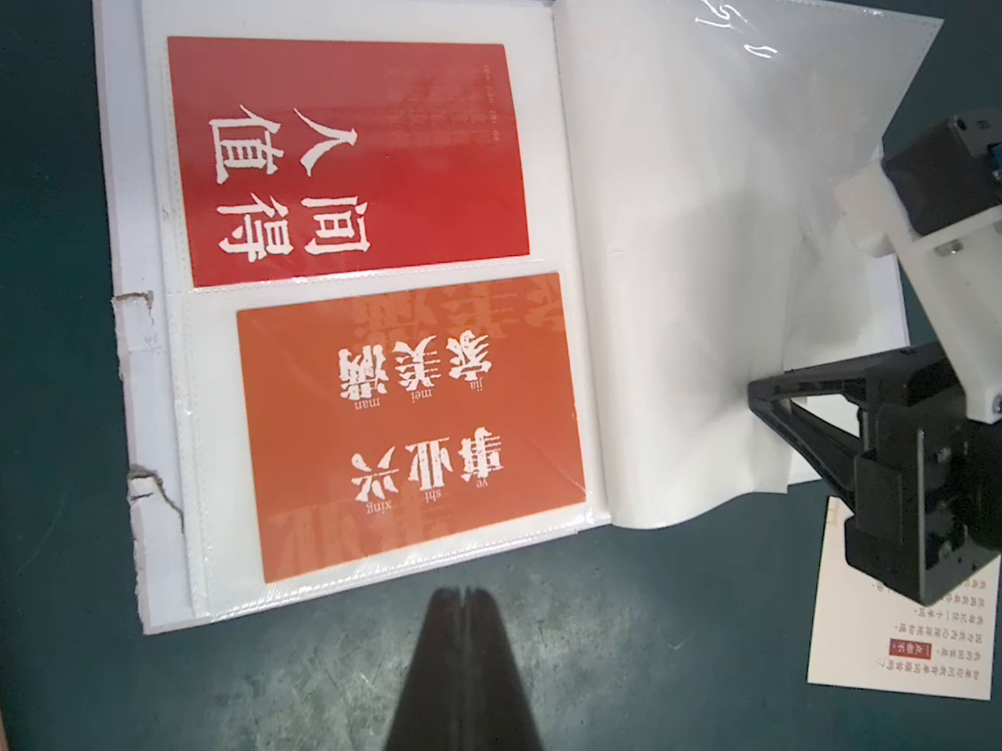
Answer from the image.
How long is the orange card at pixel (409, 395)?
5.5 inches
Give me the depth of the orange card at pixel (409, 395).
9.6 inches
